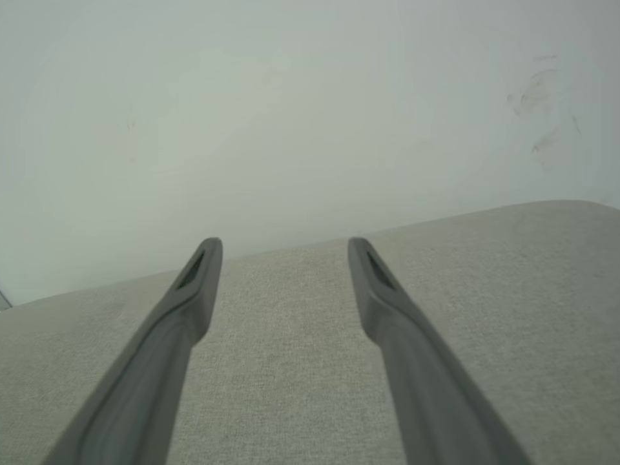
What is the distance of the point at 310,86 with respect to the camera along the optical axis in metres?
0.563

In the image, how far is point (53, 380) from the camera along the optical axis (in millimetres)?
322

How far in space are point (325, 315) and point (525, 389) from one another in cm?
16.8

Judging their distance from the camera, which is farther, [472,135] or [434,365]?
[472,135]

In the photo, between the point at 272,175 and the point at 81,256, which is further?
the point at 81,256

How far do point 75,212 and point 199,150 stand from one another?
363 millimetres

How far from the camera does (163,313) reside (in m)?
0.075

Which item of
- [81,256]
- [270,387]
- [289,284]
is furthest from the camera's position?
[81,256]

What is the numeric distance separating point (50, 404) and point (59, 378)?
3.8 cm

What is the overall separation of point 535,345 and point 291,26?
0.554 meters

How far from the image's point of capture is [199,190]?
2.155ft

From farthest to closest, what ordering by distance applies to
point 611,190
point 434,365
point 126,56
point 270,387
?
1. point 611,190
2. point 126,56
3. point 270,387
4. point 434,365

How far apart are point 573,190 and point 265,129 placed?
0.605 m

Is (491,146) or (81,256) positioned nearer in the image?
(491,146)

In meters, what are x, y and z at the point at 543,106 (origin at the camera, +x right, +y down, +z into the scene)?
(0.407, -0.221, 0.568)

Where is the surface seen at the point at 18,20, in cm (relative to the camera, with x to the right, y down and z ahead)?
(-55.6, -40.7, 51.6)

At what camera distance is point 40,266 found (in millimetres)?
768

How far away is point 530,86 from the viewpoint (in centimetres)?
55.4

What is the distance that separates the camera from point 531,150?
60.1 centimetres

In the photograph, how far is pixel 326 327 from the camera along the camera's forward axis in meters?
0.309

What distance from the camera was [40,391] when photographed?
31.0 cm

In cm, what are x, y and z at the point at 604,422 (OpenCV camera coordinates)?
(18.0, 11.7, 19.7)

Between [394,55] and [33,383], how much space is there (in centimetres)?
69.8
